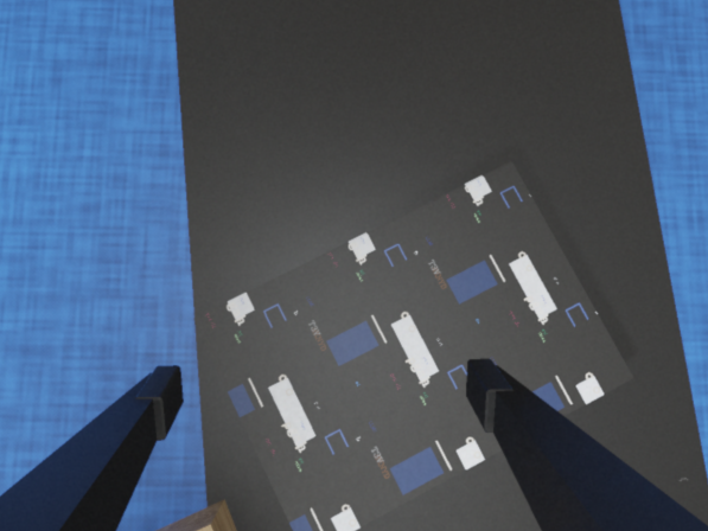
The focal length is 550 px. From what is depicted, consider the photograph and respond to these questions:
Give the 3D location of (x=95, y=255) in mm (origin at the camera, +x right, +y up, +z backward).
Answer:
(-131, 5, -271)

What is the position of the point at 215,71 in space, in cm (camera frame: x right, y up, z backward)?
(-7.4, 10.3, -28.6)

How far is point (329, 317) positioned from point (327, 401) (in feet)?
0.13

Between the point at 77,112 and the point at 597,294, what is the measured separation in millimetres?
286

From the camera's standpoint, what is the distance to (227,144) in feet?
0.92

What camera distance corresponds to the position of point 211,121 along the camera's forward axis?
0.927ft

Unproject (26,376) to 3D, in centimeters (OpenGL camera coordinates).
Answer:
(-16.0, -5.4, -26.2)

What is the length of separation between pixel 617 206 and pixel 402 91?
128mm

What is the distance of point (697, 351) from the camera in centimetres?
28.5

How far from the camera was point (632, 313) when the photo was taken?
11.22 inches

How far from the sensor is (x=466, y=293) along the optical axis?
0.27 meters

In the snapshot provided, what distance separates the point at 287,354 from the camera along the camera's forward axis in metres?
0.26

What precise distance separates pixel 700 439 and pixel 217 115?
0.966 ft

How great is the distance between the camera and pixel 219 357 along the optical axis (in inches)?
10.22

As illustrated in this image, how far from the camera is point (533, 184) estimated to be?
0.29m

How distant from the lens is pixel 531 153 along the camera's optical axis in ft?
0.96
